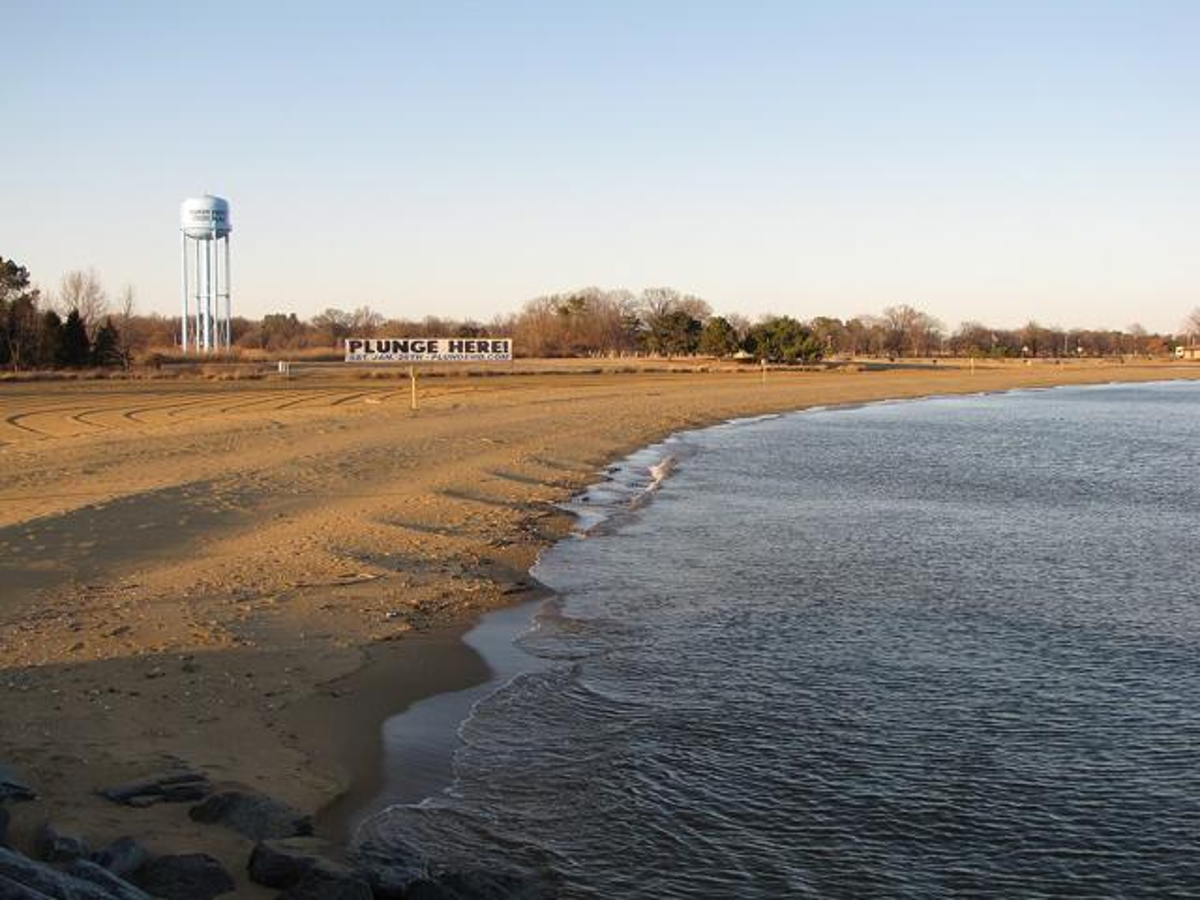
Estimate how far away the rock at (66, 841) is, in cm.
634.4
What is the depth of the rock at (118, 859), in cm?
625.8
